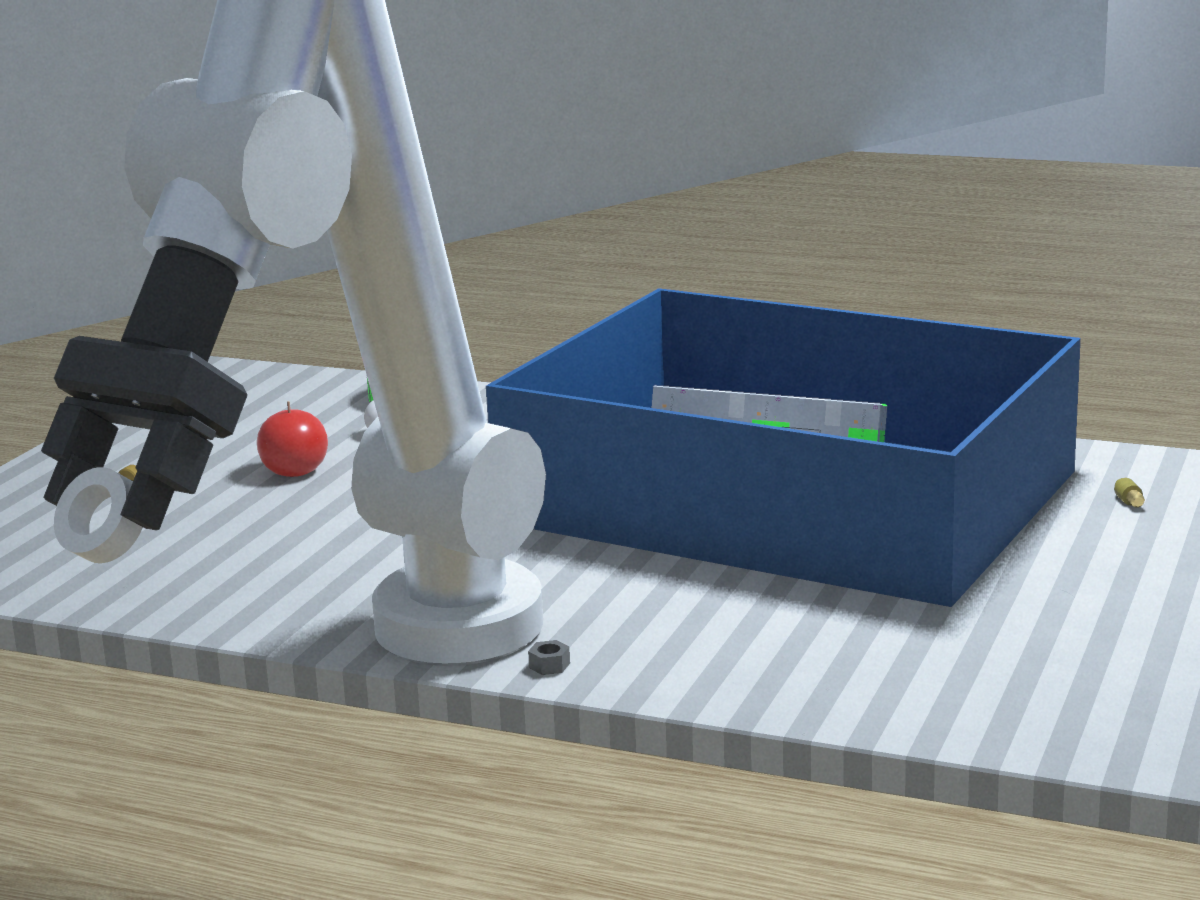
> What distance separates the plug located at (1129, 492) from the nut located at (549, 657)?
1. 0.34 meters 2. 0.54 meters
2
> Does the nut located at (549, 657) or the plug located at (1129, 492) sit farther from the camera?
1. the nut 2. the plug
2
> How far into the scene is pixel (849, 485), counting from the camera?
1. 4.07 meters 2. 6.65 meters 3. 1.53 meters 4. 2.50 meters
3
